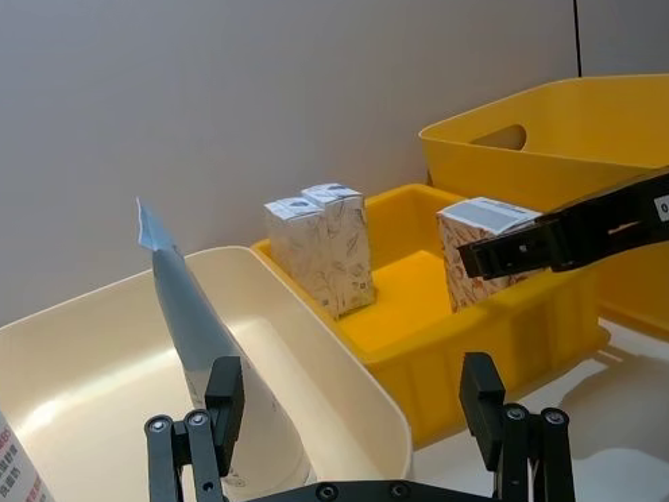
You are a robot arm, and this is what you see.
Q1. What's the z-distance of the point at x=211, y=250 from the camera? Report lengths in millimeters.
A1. The point at x=211, y=250 sits about 467 millimeters away.

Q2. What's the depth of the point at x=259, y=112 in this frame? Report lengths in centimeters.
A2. That's 46.4 centimeters.

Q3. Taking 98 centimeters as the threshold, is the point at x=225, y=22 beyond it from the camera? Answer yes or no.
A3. no

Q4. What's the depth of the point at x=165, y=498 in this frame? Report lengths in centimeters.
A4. Close to 13.6 centimeters.

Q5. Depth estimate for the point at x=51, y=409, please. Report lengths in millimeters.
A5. Depth: 431 millimeters.

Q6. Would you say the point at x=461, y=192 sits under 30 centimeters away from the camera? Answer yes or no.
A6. no

